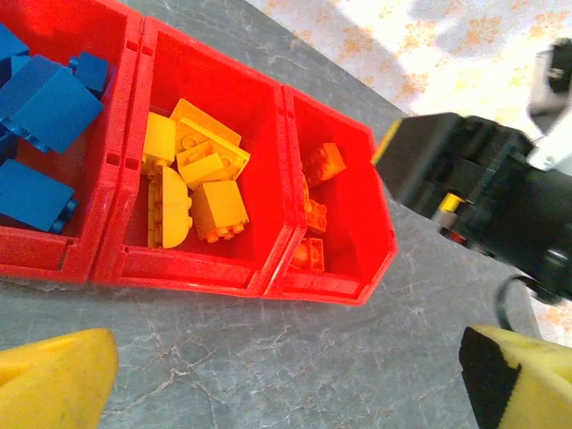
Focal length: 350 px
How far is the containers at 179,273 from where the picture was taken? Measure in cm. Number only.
23.4
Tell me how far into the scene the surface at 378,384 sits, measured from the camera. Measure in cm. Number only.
35.4
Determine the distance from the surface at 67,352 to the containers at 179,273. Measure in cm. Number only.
15.9
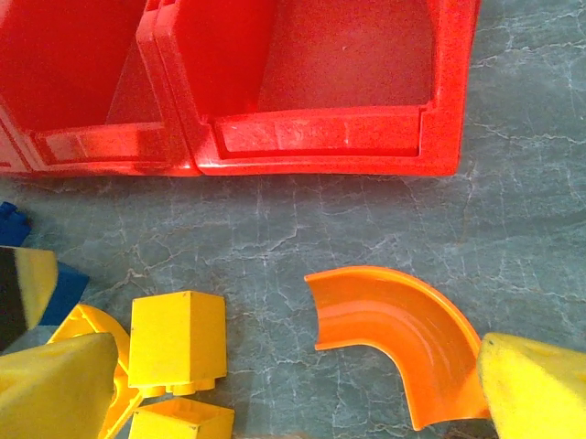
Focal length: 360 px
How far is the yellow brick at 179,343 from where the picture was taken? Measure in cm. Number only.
15.3
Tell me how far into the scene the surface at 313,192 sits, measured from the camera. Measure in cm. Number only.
19.0
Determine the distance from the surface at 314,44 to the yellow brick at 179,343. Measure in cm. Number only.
18.3
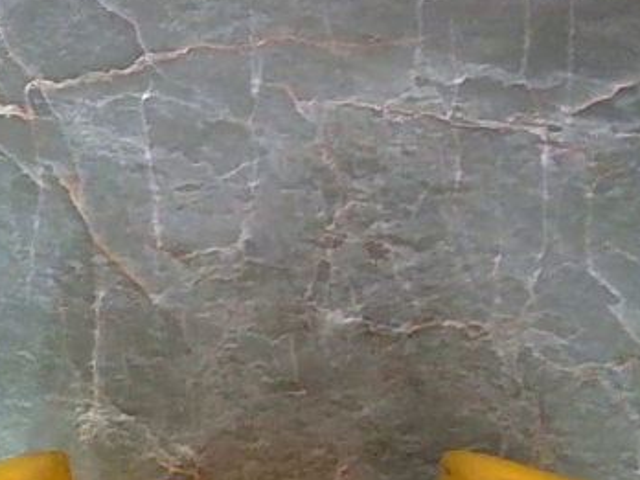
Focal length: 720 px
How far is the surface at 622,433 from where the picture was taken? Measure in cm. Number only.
10.4
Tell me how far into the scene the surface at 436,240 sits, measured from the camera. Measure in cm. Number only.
10.4
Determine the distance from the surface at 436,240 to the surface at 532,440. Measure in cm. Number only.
3.1
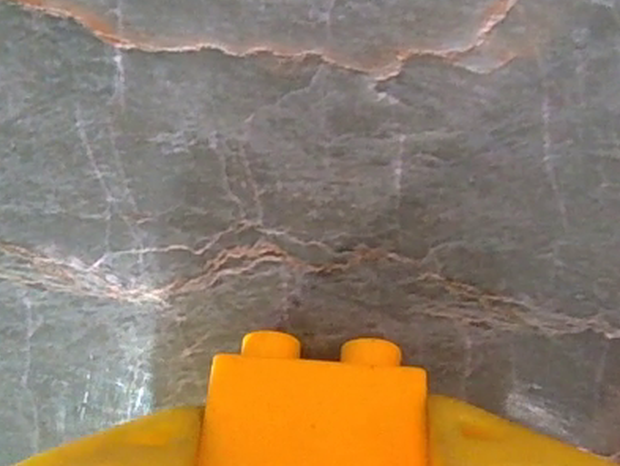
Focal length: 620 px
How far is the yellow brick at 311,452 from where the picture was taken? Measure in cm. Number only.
8.7
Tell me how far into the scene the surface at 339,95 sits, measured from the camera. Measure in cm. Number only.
9.6
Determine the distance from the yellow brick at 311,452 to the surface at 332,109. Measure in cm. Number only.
5.1
